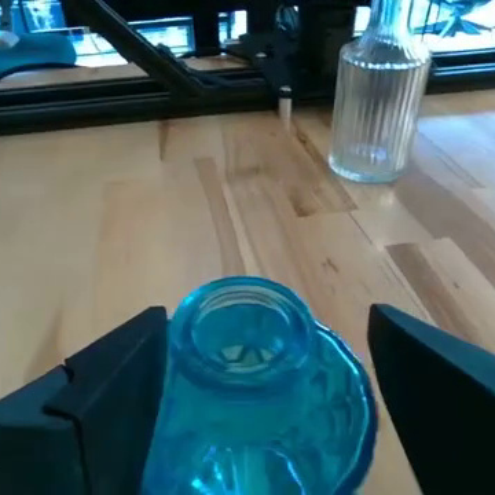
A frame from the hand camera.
How far vertically does the blue vase sit from the gripper's forward line, in the gripper's own frame, in centimetres? Use signs: + is down. Answer: 2.1
Tell me the sideways distance I'd have to cover to line up with the blue vase. Measure in centimetres. Use signs: + is left. Answer: 0.2
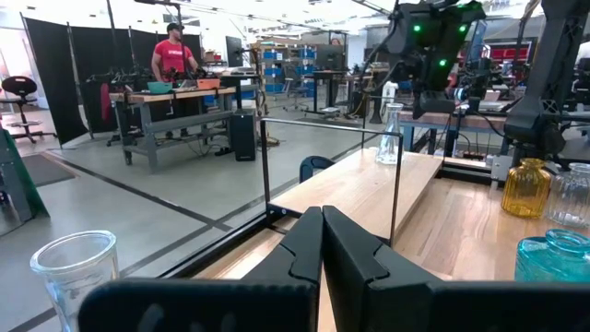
How far vertically does the blue vase sit from the gripper's forward line, in the gripper's own frame, in centimetres? Count down as positive. Answer: 12.0
Tell me the sideways distance I'd have to cover to line up with the blue vase. Measure in centimetres. Count left as positive. Answer: -23.7
